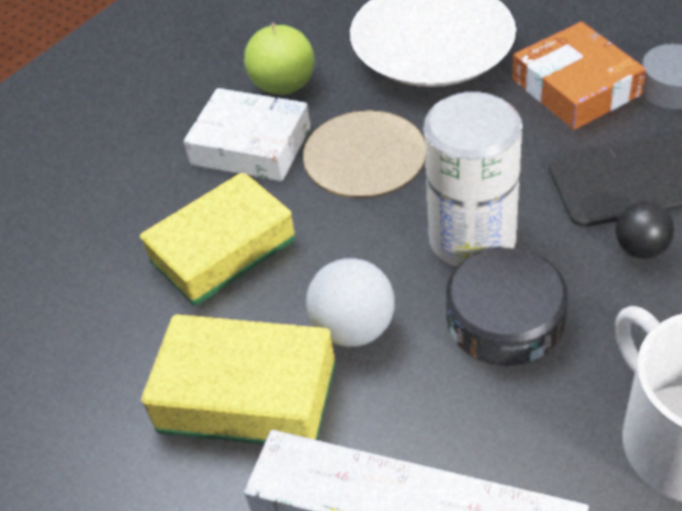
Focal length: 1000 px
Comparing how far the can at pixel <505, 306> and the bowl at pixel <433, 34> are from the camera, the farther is the bowl.
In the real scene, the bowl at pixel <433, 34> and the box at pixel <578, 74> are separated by 158 millimeters, point to point.
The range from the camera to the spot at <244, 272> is 765 millimeters.
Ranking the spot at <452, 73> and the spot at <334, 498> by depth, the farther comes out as the spot at <452, 73>.
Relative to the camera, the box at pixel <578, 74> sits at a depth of 840 millimeters.
